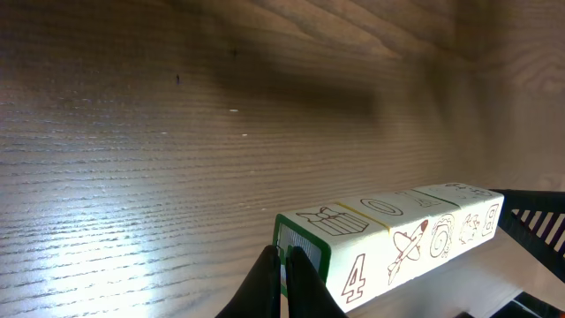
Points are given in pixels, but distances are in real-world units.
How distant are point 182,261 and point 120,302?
4.0 centimetres

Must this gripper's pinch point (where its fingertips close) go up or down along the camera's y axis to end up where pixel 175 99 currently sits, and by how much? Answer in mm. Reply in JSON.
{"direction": "up", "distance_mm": 68}

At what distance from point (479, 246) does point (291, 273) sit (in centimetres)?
51.8

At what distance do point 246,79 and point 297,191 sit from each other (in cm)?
9.4

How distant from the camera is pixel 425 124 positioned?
303 millimetres

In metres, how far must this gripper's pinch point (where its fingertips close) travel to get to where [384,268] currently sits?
0.048

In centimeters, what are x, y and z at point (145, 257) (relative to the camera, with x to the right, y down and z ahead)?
(-8.4, 5.9, 17.1)

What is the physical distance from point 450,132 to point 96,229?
35.6 centimetres

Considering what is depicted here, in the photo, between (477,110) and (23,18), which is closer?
(23,18)

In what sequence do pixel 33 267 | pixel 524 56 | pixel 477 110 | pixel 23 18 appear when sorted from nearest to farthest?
pixel 23 18 → pixel 33 267 → pixel 477 110 → pixel 524 56

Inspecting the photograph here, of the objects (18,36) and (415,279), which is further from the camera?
(415,279)

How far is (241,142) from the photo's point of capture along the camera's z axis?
190mm

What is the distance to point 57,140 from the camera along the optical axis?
136mm

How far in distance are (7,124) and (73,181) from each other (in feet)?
0.117

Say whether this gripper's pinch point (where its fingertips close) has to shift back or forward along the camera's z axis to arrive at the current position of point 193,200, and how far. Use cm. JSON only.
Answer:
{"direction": "forward", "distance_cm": 8.6}

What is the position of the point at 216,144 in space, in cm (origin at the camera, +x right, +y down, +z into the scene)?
(-4.3, -1.0, 18.1)

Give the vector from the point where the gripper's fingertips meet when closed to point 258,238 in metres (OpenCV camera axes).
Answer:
(-0.019, 0.025, 0.120)

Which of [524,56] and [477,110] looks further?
[524,56]

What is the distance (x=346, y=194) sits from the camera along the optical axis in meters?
0.260

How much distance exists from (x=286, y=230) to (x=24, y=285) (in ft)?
0.454

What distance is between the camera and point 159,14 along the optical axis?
148 millimetres

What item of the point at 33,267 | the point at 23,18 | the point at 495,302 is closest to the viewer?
the point at 23,18

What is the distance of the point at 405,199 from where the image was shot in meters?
0.152

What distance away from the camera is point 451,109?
32.6 cm

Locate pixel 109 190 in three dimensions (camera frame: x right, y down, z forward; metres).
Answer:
(-0.094, 0.017, 0.153)

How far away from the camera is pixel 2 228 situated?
0.132 m

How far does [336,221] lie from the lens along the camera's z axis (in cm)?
11.4
